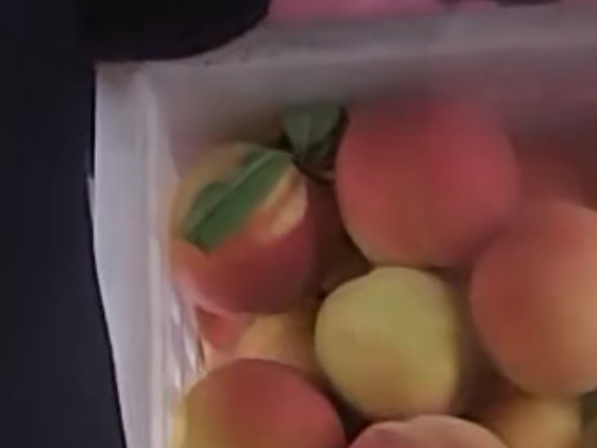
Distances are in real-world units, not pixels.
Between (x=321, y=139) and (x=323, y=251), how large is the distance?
0.141 ft

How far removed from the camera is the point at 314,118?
0.456 m

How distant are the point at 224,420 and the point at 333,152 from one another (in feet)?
0.362

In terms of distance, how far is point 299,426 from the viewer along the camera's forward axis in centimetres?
41.9

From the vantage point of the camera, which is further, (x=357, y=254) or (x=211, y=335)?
(x=211, y=335)

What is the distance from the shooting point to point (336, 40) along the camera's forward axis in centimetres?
44.0

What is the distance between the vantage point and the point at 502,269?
16.48 inches

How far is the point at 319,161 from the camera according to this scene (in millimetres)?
455

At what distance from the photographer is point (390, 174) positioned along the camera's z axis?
1.383 ft

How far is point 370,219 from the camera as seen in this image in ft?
1.437

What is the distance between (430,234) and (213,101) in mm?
94

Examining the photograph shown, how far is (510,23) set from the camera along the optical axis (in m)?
0.438

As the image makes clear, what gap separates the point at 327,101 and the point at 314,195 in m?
0.037

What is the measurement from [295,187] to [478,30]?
8.9 cm

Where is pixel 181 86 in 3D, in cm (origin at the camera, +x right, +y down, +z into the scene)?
(-4.2, -4.9, 43.3)

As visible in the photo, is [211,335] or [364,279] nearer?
[364,279]

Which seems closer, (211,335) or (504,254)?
(504,254)

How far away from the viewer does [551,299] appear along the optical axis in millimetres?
396

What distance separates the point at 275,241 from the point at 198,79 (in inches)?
2.57

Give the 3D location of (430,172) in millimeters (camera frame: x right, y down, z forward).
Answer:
(45, -18, 412)

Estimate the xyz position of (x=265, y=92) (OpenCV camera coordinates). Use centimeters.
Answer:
(-1.2, -4.9, 44.8)
